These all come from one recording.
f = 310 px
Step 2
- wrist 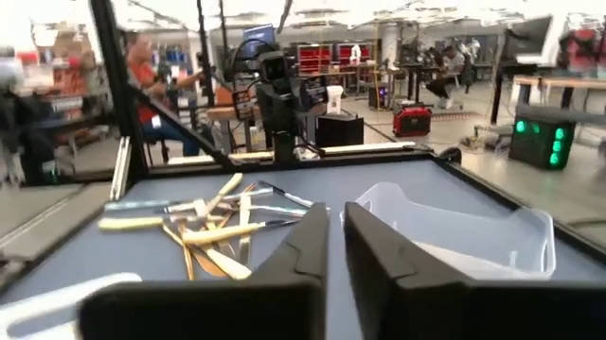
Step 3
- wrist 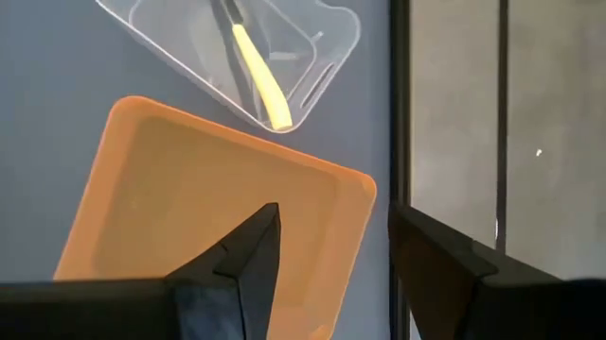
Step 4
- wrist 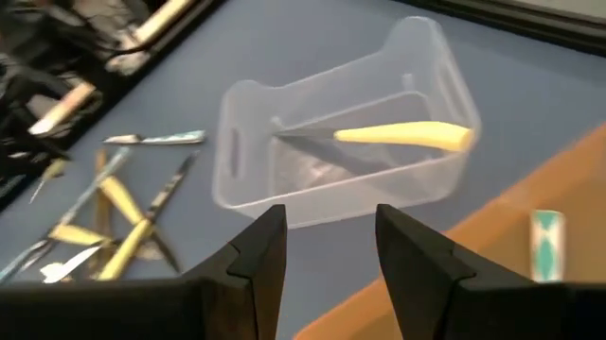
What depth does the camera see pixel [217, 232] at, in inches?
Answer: Around 12.9 inches
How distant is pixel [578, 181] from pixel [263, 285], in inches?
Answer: Around 10.1 inches
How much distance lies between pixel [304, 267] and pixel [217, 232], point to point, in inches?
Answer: Around 4.4 inches
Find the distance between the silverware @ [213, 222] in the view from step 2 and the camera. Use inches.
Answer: Around 19.5 inches
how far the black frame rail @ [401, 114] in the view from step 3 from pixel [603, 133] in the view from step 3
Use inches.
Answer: Around 81.6 inches
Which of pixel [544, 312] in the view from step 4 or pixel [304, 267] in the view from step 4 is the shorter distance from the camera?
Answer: Pixel [544, 312] in the view from step 4
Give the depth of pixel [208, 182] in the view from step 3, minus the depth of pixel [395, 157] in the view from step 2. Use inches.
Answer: -17.2 inches
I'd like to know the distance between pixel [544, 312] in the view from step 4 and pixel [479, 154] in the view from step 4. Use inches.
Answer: Around 9.7 inches
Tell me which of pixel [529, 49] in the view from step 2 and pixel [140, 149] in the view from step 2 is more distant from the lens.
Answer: Pixel [529, 49] in the view from step 2
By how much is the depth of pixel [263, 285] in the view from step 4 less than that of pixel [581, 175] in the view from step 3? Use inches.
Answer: 63.8 inches
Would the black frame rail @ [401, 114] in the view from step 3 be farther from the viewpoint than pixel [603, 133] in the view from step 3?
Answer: No
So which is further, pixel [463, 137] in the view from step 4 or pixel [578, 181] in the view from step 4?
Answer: Pixel [578, 181] in the view from step 4
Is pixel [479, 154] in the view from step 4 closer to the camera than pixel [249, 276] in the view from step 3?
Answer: No
